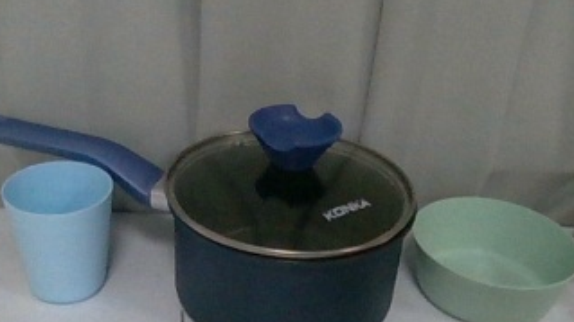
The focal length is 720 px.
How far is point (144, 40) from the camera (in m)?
0.52
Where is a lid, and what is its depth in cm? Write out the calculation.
Position in the image: (349, 204)
Edge pixels: (168, 185), (414, 209)
Size in pixels = √((414 - 168)² + (209 - 185)²) = 247 px
True size ≈ 16.5 cm
Distance = focal length · true size / size in pixels = 720 · 16.5 / 247 = 48.1 cm
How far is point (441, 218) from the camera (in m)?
0.58
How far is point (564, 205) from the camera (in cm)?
60.4
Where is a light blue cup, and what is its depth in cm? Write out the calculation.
Position in the image: (65, 274)
Edge pixels: (57, 161), (57, 303)
Size in pixels = 303 - 161 = 142 px
True size ≈ 10.4 cm
Distance = focal length · true size / size in pixels = 720 · 10.4 / 142 = 52.7 cm
